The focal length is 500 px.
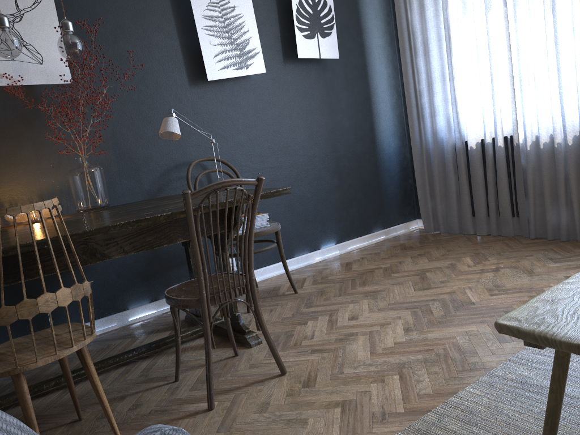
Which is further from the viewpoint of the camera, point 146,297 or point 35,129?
point 146,297

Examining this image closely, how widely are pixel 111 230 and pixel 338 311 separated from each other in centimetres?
135

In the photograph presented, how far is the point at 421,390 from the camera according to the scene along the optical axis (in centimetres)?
174

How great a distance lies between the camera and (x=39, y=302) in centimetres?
151

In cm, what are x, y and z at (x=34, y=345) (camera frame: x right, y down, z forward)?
(-77, 36, 151)

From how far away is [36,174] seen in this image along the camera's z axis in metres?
2.75

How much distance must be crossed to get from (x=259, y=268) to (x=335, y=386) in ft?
5.98

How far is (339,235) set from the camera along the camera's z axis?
408 centimetres

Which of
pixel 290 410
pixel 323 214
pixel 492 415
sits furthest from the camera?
pixel 323 214

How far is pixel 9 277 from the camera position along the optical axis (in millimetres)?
1802

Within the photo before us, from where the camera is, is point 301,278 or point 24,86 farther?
point 301,278

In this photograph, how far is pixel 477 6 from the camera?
3567 millimetres

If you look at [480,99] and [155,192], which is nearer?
[155,192]

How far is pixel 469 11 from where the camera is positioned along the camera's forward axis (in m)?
3.65

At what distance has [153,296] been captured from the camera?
317cm

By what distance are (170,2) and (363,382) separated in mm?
2592

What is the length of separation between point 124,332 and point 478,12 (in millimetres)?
3203

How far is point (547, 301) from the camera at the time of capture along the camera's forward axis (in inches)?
35.9

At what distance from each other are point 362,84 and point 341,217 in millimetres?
1129

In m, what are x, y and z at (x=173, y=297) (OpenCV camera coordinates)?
(-0.45, 0.27, 1.93)

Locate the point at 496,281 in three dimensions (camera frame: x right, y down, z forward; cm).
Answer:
(114, 31, 277)

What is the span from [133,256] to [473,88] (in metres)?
2.70

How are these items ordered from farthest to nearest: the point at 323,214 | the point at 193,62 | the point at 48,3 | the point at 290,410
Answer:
the point at 323,214, the point at 193,62, the point at 48,3, the point at 290,410
